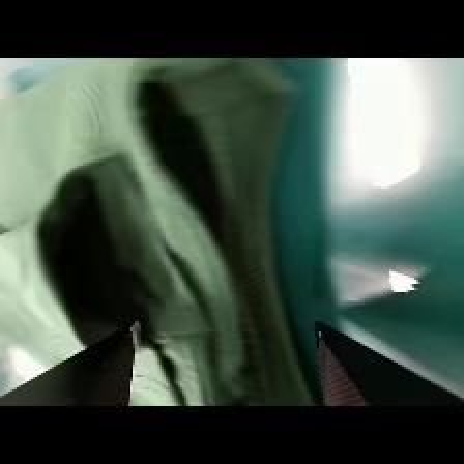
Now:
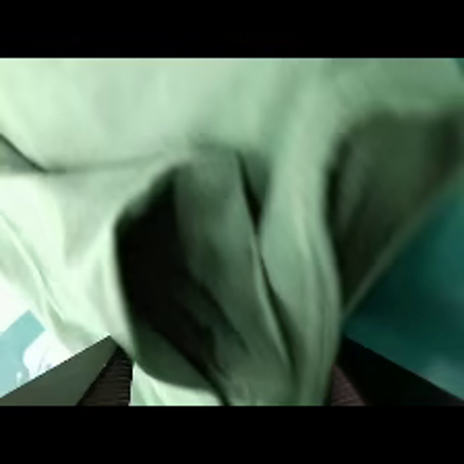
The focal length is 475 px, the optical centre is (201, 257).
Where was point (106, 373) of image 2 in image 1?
on the gripper
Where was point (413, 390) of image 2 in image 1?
on the gripper
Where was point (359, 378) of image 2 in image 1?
on the gripper
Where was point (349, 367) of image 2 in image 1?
on the gripper
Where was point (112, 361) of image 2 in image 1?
on the gripper
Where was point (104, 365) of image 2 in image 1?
on the gripper
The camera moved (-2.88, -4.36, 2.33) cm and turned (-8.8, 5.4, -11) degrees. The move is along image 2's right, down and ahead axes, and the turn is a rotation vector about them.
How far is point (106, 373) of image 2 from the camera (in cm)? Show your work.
Match in image 1: it moves with the camera, so can't triangulate
Depth by eye ≈ 15.8 cm
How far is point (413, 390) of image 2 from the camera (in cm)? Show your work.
Match in image 1: it moves with the camera, so can't triangulate
Depth by eye ≈ 13.2 cm
